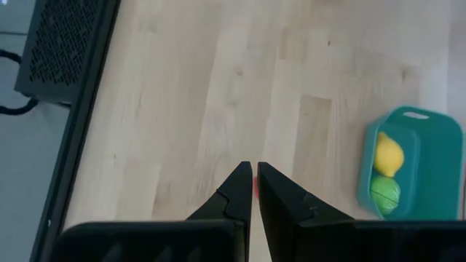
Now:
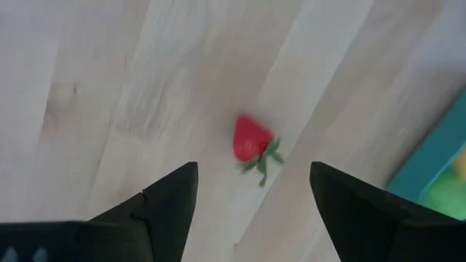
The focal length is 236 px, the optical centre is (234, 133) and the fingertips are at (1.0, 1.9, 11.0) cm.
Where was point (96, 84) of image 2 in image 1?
[179, 181]
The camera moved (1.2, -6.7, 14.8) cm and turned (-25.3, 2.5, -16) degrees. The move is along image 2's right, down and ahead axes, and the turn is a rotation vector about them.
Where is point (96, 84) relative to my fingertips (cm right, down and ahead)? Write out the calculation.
In image 1: (179, 181)
Lens distortion: small
Without the rotation = (179, 181) rotated by (25.3, -2.5, 16) degrees = (170, 57)
Shift in x = 170 - 96 = 74 px
Pixels from centre = 170 - 234 = -64 px
Depth = (focal length · move right - pixels from centre · move ahead) / shift = (236 · 1.2 - (-64) · 14.8) / 74 = (283.2 - (-947.2)) / 74 = 1230.4 / 74 = 16.6 cm
Right of the camera = (x - centre x) · depth / focal length = (96 - 234) · 16.6 / 236 = -9.7 cm
Down from the camera = (y - centre y) · depth / focal length = (84 - 133) · 16.6 / 236 = -3.4 cm
Offset = (right, down, depth) - fingertips = (-9.7, -3.4, 16.6) - (1.0, 1.9, 11.0) = (-10.7, -5.3, 5.6) cm
Between the fingers? no
